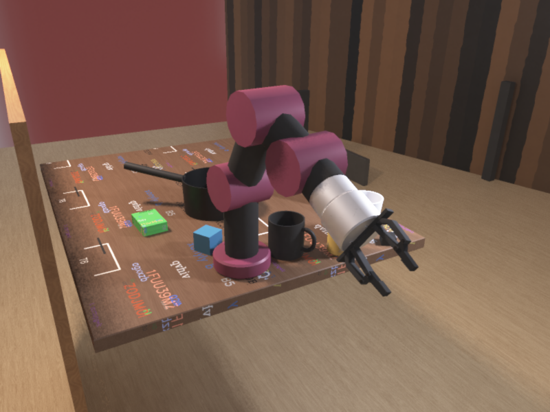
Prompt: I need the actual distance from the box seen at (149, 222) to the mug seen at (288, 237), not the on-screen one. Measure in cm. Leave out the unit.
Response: 37.1

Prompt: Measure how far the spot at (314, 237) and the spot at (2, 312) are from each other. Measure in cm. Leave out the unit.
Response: 201.0

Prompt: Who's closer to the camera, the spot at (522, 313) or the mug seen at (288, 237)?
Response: mug seen at (288, 237)

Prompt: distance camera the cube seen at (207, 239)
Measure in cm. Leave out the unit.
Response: 104.5

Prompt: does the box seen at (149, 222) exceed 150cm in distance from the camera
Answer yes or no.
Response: No

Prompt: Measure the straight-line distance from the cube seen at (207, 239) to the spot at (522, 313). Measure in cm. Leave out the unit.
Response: 199.5

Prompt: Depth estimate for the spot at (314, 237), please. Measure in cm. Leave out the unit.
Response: 101.7

